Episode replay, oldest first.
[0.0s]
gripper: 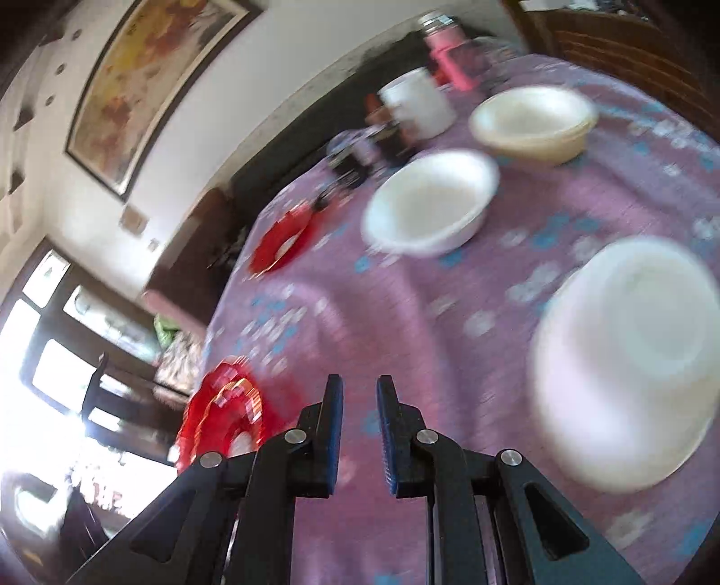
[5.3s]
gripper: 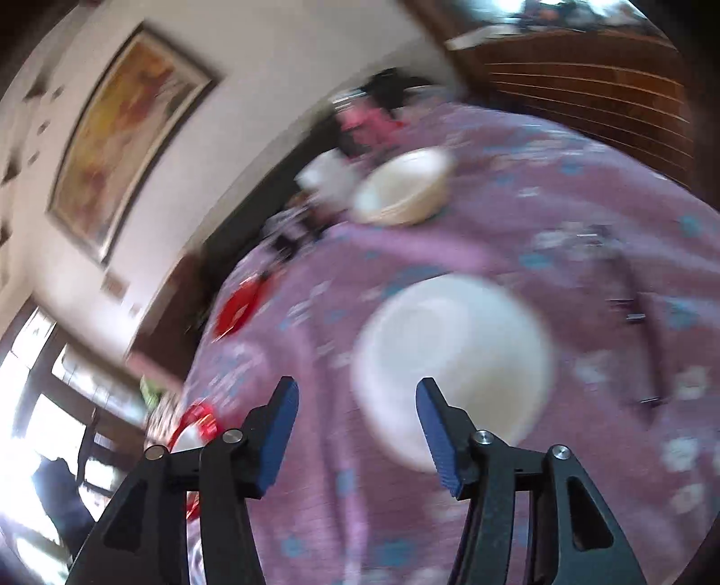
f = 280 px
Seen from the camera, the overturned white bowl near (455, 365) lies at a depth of 15 cm.
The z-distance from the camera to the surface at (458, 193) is 32 cm.
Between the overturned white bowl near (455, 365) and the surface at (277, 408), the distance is 10 cm.
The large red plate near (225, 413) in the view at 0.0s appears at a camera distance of 31 cm.
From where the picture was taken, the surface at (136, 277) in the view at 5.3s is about 192 cm away.
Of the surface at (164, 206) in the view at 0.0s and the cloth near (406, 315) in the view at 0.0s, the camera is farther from the surface at (164, 206) in the view at 0.0s.
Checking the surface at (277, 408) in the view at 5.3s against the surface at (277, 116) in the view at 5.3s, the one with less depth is the surface at (277, 408) in the view at 5.3s.
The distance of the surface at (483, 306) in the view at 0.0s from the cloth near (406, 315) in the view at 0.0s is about 7 cm.
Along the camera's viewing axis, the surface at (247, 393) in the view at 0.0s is 25 cm out.
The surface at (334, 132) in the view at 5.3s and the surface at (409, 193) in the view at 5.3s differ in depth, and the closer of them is the surface at (409, 193) in the view at 5.3s.
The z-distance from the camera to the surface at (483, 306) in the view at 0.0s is 19 cm.
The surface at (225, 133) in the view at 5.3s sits 139 cm from the camera.
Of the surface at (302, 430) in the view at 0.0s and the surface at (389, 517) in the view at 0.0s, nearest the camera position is the surface at (302, 430) in the view at 0.0s.
